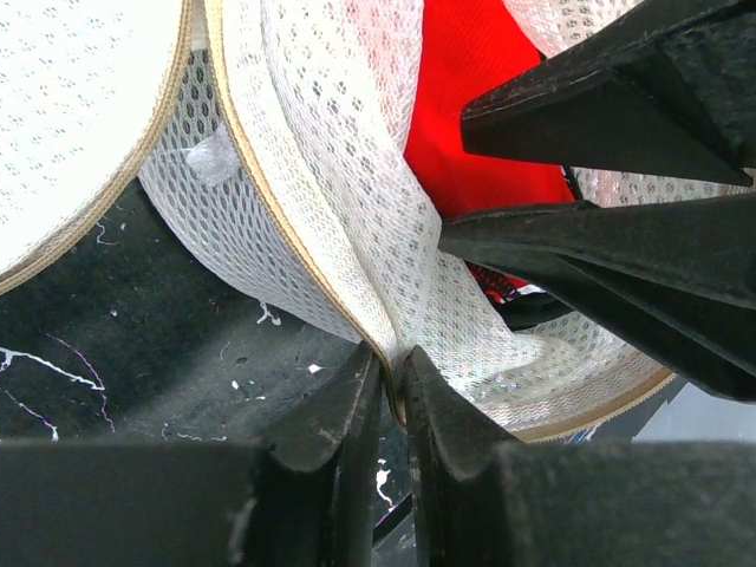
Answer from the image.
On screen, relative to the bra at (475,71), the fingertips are lower.
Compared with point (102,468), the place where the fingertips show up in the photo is higher.
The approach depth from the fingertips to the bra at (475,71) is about 64 mm.
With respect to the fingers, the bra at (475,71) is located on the right.
